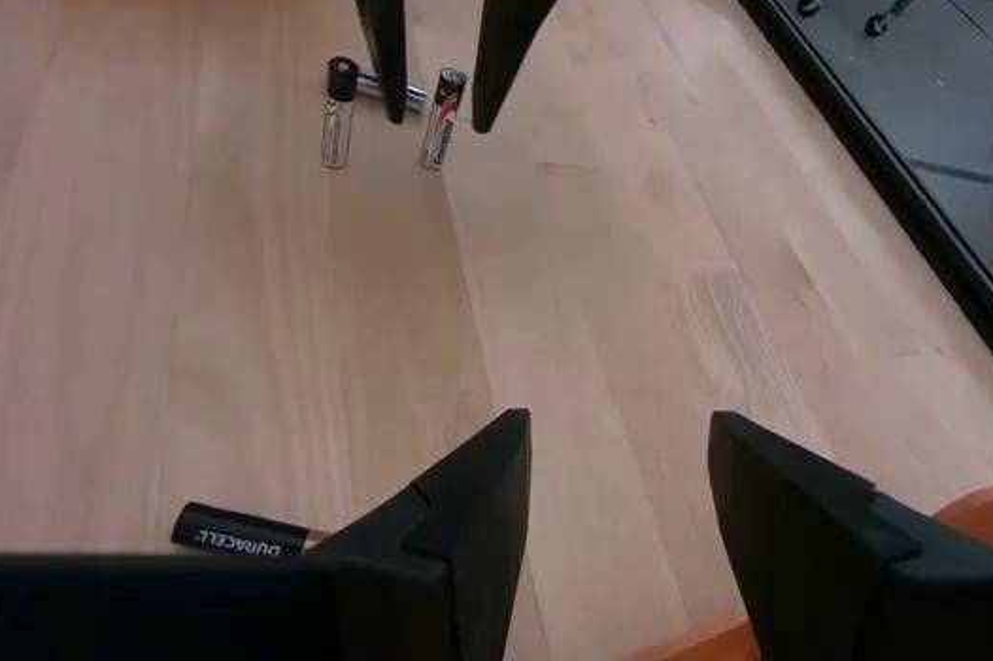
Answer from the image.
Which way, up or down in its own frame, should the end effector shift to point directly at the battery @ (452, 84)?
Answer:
It's up.
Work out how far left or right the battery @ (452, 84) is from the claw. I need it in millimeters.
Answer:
Approximately 53 mm to the left.
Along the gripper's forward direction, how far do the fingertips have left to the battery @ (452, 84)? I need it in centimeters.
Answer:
14.3 cm.
